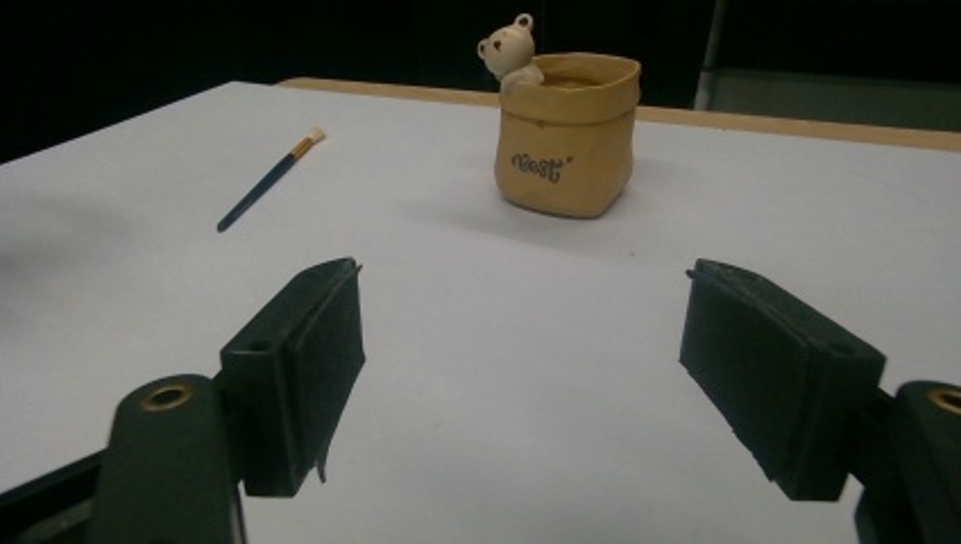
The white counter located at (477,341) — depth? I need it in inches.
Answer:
Around 8.7 inches
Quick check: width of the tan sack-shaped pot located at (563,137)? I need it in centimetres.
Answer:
Around 7.4 centimetres
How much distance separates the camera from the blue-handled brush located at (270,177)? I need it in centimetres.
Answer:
Around 38.1 centimetres
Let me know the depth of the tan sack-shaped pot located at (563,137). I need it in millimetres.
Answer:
Around 262 millimetres
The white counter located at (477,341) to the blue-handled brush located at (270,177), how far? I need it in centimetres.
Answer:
Around 25.0 centimetres
